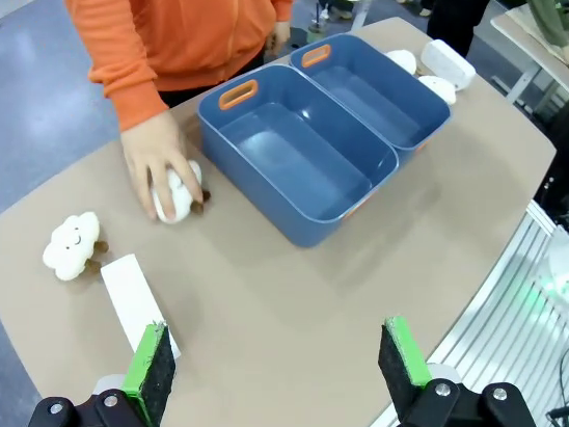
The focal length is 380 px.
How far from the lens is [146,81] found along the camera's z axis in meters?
0.486

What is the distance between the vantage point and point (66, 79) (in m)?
1.872

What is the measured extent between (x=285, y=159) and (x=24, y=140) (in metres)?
1.717

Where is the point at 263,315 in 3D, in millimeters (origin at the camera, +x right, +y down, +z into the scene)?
(-29, 138, 497)

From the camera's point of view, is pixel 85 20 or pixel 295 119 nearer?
pixel 85 20

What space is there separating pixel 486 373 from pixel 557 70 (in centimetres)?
154.7

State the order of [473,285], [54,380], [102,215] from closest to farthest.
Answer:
1. [54,380]
2. [102,215]
3. [473,285]

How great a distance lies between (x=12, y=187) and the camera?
148.8cm

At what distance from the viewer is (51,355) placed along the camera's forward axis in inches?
16.27

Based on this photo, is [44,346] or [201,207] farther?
[201,207]

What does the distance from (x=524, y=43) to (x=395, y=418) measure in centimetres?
173.6

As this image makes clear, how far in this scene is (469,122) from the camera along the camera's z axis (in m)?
0.792

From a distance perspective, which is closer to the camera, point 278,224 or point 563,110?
point 278,224

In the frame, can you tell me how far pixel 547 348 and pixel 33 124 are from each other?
7.719ft

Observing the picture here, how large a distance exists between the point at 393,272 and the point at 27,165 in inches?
70.16

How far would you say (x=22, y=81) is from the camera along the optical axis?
1830 millimetres

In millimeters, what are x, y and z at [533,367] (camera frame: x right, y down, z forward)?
(566, 340, 671)

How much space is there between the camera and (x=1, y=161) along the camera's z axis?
1543mm

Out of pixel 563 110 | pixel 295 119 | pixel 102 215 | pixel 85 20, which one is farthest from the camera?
pixel 563 110

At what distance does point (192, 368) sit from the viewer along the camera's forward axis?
44.6 cm

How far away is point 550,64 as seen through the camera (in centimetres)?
138.7

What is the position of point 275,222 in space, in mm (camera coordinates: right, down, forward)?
(-13, 14, 557)

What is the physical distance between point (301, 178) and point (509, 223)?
430 mm
